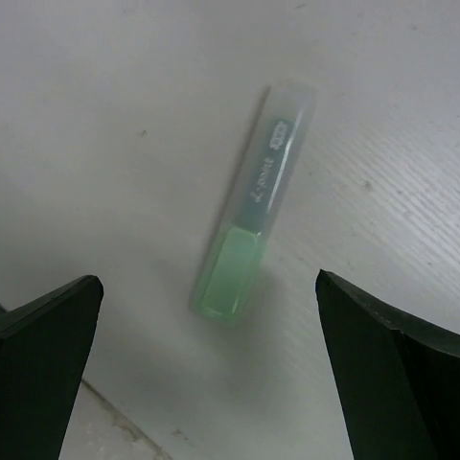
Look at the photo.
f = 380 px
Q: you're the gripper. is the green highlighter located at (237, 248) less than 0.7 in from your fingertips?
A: no
